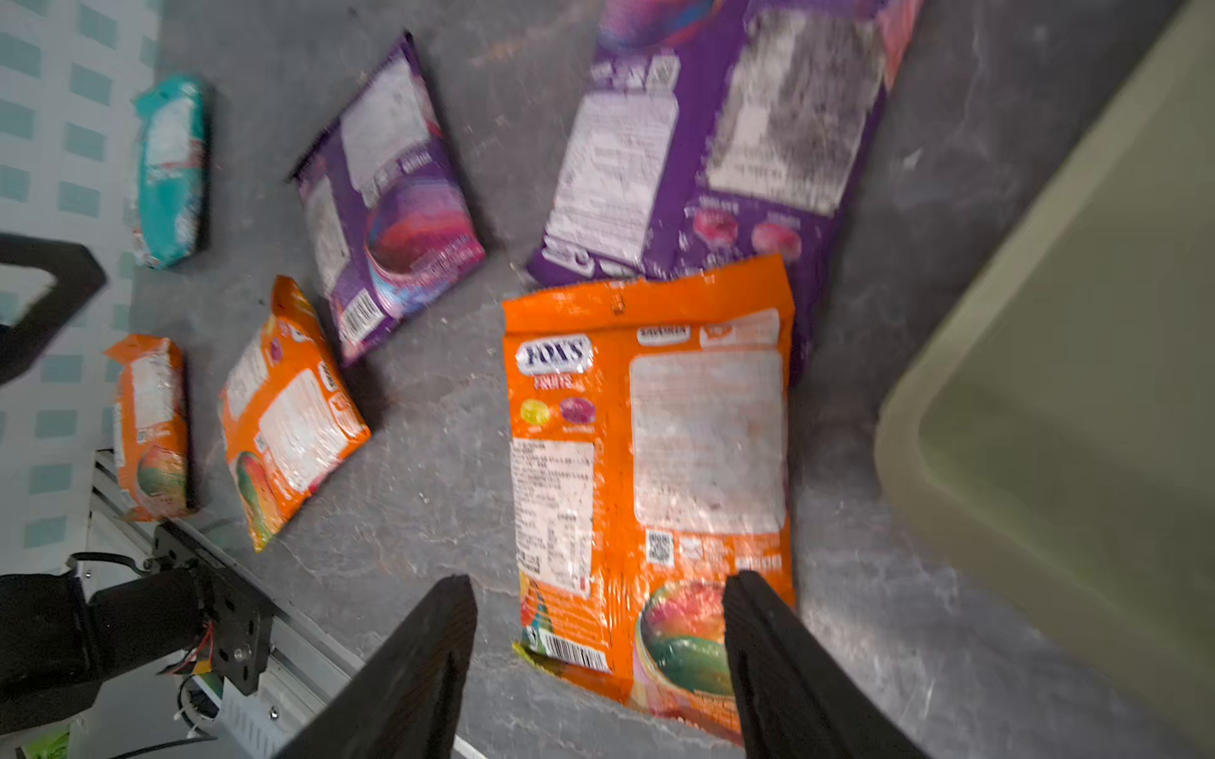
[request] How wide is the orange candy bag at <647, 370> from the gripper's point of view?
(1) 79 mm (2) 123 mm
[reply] 2
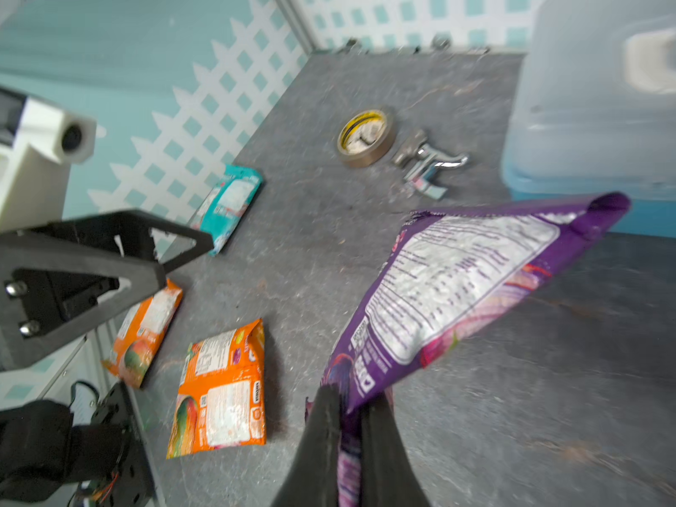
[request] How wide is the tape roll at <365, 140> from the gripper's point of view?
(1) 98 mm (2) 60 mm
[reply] 1
